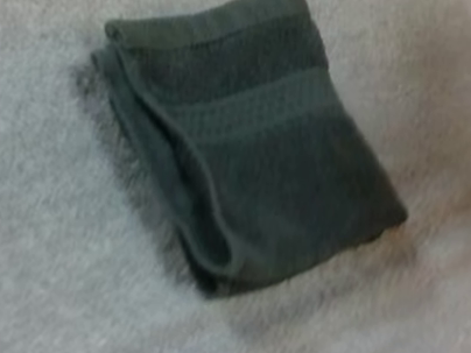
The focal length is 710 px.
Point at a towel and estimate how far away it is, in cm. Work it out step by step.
Pixel: (272, 183)
Edges: (190, 16), (310, 266)
Span in the image = sqrt((310 - 190)^2 + (266 - 16)^2) = 277 px
Actual span: about 15.3 cm
Depth = focal length * actual span / span in the image = 710 * 15.3 / 277 = 39.2 cm
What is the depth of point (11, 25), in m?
0.358
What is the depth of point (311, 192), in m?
0.400
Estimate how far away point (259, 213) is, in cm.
37.8
